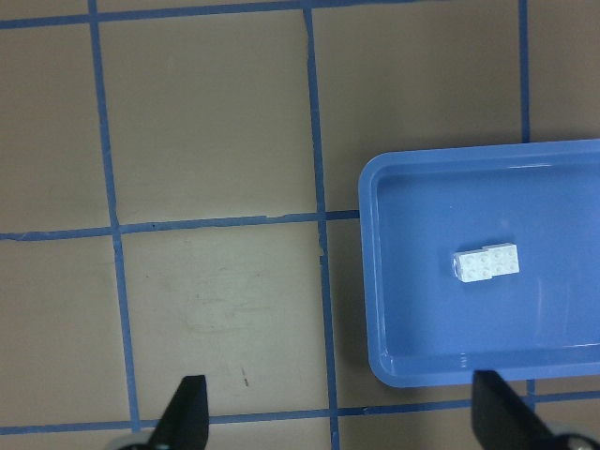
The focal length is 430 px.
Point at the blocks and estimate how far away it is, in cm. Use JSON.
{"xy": [485, 263], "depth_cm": 49.2}
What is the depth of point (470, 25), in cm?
49.2
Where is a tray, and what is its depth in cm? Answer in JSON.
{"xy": [562, 347], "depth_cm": 52.1}
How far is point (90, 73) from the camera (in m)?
0.494
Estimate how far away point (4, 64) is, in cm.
49.3
